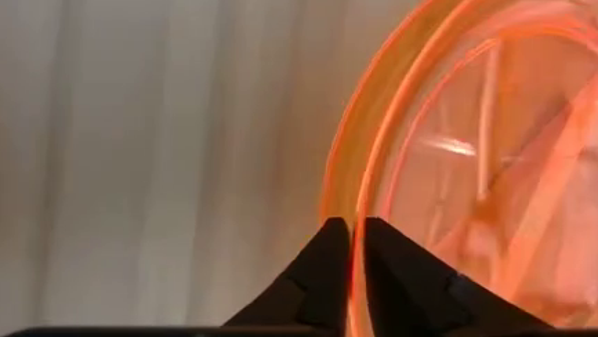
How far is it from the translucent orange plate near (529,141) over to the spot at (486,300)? 98 millimetres.
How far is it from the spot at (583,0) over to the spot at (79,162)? 158 millimetres.
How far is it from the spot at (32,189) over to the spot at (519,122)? 142 millimetres.
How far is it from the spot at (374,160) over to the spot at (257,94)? 39 millimetres.
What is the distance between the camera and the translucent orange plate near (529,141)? 145 millimetres.
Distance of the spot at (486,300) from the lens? 65 millimetres.
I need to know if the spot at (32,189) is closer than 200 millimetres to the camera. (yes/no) Yes.
